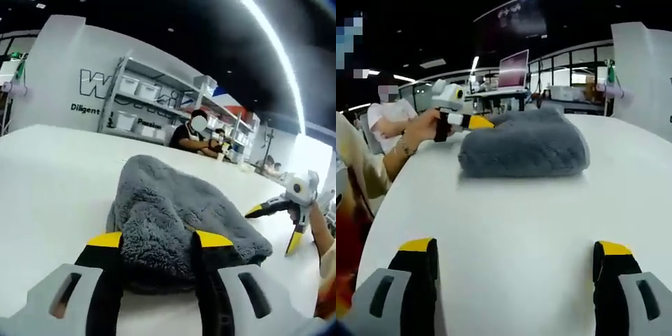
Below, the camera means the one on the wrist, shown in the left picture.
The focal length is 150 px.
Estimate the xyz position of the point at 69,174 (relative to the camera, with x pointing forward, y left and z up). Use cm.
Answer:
(25.1, 19.7, -1.3)

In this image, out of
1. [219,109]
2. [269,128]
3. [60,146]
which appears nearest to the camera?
[60,146]

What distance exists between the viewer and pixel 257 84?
9.038 ft

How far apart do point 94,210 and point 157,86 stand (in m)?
3.00

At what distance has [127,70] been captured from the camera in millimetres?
2165

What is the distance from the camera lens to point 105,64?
1963 millimetres

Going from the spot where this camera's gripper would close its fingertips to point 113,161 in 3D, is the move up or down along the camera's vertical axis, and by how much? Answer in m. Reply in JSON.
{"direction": "up", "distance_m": 0.068}

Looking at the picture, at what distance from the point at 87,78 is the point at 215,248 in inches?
108.87

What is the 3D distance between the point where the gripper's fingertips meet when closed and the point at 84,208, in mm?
120

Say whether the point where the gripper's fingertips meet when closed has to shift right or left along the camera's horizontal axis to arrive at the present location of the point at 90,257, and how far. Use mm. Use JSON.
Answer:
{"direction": "left", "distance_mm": 34}

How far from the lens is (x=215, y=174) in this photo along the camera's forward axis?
73.0 centimetres

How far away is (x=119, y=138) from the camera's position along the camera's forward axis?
92.9cm

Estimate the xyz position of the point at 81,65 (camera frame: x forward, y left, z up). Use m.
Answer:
(1.728, 1.417, 1.736)

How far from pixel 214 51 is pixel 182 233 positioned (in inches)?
123.93

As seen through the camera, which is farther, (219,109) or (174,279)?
(219,109)

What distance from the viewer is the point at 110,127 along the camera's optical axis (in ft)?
6.91

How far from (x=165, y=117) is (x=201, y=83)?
1.09 metres

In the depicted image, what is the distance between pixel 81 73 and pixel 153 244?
9.061 ft

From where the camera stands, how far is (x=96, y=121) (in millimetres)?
2294

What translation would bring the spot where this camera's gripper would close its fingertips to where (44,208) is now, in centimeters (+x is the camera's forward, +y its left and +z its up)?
(1.4, 14.9, -0.3)

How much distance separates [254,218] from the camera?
30.7 cm

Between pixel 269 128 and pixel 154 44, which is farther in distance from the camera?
pixel 269 128

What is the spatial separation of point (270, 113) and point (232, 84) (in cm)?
203.9

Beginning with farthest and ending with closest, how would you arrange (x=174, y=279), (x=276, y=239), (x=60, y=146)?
(x=60, y=146), (x=276, y=239), (x=174, y=279)

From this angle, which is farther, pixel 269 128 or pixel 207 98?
pixel 269 128

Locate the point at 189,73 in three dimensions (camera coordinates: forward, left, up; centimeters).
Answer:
(290.4, -52.6, 218.3)

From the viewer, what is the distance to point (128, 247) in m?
0.09
